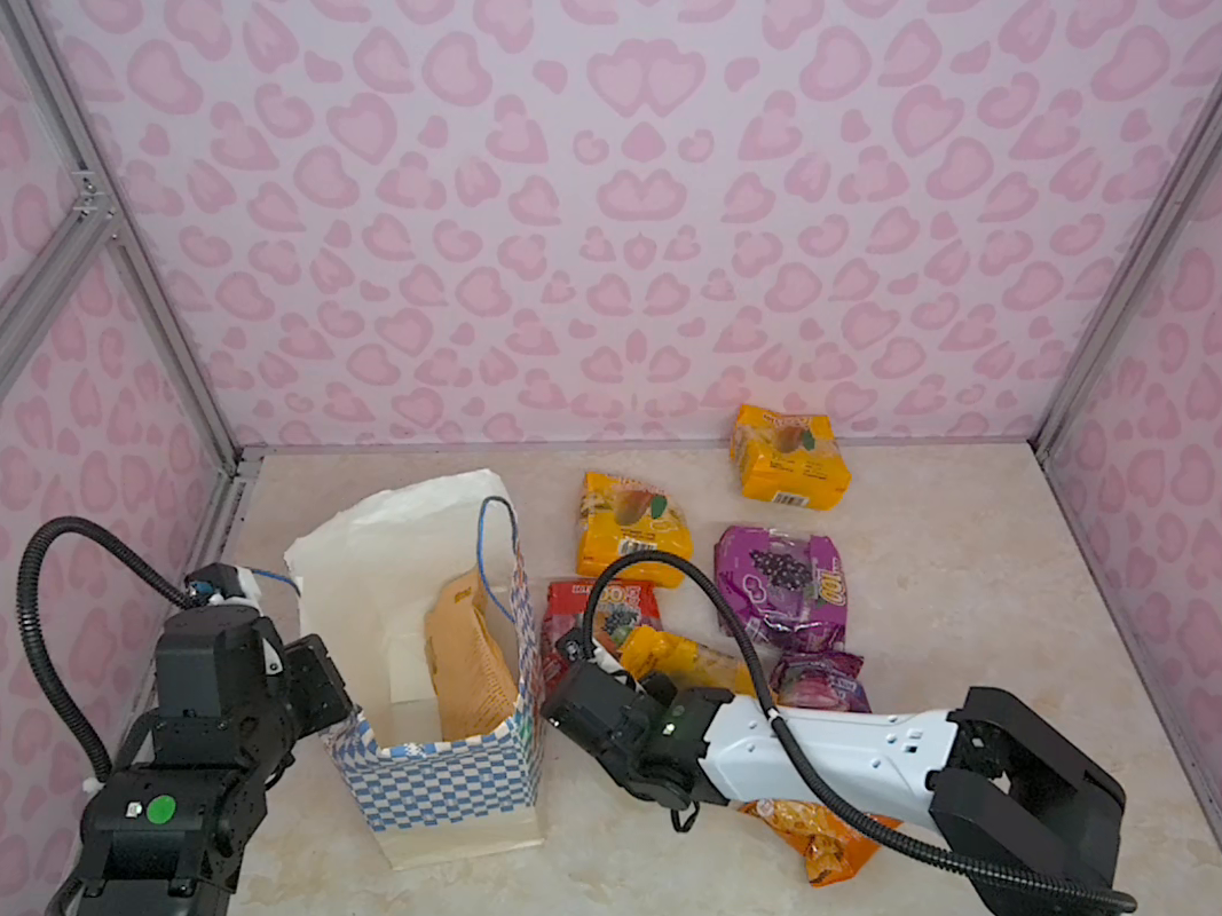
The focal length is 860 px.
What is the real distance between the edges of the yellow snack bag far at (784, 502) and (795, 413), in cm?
14.2
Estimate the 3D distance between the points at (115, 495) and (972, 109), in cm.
105.0
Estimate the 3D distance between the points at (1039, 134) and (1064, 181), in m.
0.073
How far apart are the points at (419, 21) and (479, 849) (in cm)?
82.5
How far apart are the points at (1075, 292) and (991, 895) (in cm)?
86.1
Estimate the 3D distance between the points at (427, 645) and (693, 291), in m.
0.544
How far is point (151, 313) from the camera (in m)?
1.039
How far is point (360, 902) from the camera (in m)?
0.840
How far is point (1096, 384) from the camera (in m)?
1.153
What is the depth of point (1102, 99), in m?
0.904
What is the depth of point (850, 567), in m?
1.104
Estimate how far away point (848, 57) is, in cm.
87.5
